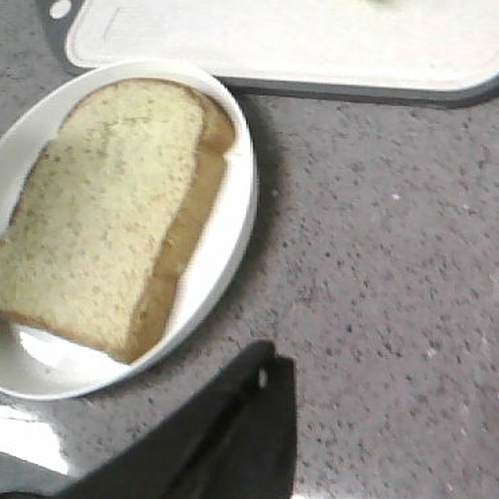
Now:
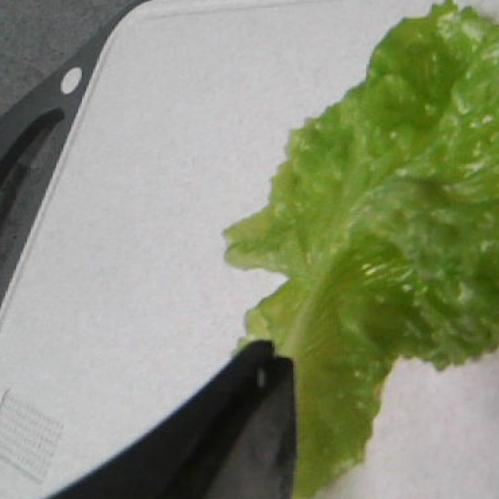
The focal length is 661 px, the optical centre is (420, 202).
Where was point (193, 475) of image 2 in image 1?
on the gripper
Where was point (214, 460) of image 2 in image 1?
on the gripper
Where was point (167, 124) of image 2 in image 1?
out of view
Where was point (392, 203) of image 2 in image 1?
out of view
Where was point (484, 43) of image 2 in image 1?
out of view
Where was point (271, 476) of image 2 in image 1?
on the gripper
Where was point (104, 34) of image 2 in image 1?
out of view
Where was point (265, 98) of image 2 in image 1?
out of view
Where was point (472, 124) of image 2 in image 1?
out of view
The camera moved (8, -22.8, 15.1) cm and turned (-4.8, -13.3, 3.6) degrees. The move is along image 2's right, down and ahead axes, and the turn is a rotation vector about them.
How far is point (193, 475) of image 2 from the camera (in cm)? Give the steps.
Match in image 1: it moves with the camera, so can't triangulate
Depth: about 7.5 cm
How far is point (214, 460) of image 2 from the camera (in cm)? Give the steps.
Match in image 1: it moves with the camera, so can't triangulate
Depth: about 8.1 cm
